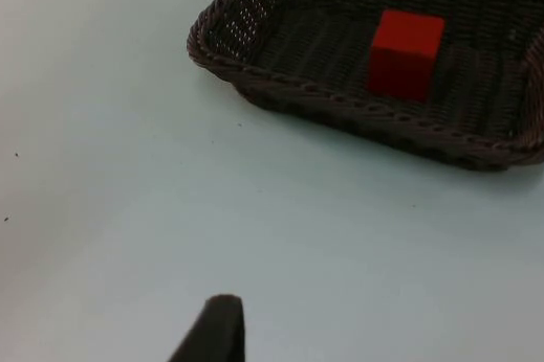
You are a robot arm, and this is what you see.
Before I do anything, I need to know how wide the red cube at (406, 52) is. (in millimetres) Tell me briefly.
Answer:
The red cube at (406, 52) is roughly 49 millimetres across.
